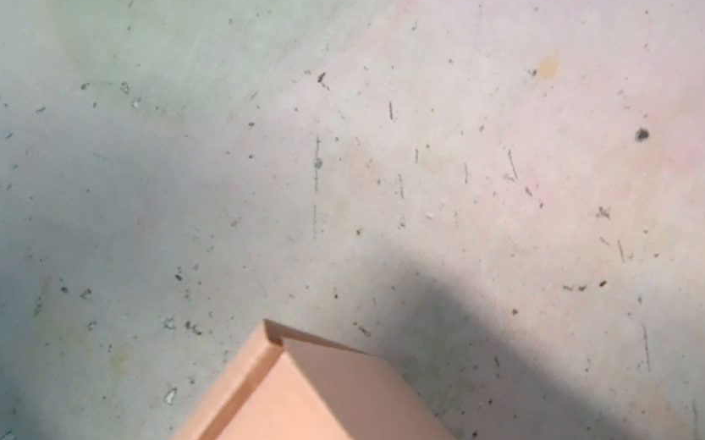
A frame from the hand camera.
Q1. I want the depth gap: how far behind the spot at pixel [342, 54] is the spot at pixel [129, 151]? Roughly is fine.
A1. 41 mm

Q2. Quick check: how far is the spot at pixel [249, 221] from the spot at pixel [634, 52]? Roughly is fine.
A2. 123 mm

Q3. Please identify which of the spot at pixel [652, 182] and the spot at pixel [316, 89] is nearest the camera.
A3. The spot at pixel [652, 182]

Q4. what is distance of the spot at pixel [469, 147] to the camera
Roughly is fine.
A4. 161 mm

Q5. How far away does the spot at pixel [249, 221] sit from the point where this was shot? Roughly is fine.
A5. 198 mm

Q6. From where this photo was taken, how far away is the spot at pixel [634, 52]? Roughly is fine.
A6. 142 mm

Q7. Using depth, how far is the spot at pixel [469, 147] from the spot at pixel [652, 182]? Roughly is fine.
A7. 52 mm

